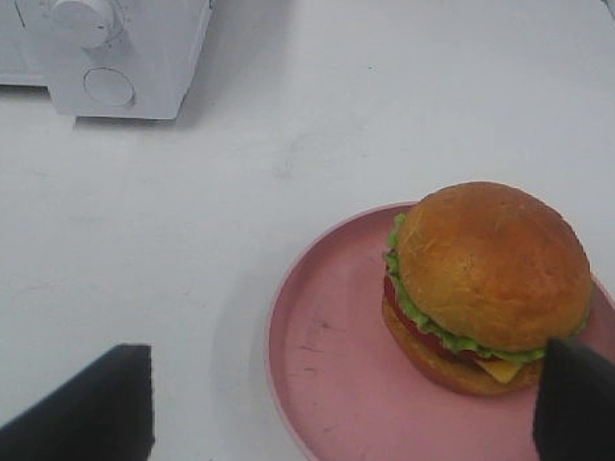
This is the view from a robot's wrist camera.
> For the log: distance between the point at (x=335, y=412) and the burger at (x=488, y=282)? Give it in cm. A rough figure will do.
Approximately 12 cm.
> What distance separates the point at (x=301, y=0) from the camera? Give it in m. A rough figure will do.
Its depth is about 0.67 m.
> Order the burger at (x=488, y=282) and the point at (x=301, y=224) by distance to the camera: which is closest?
Pretty sure it's the burger at (x=488, y=282).
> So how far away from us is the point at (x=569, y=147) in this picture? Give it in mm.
Depth: 522 mm.
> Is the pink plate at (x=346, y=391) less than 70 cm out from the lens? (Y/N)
Y
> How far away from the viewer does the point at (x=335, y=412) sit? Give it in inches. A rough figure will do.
The point at (x=335, y=412) sits about 15 in away.
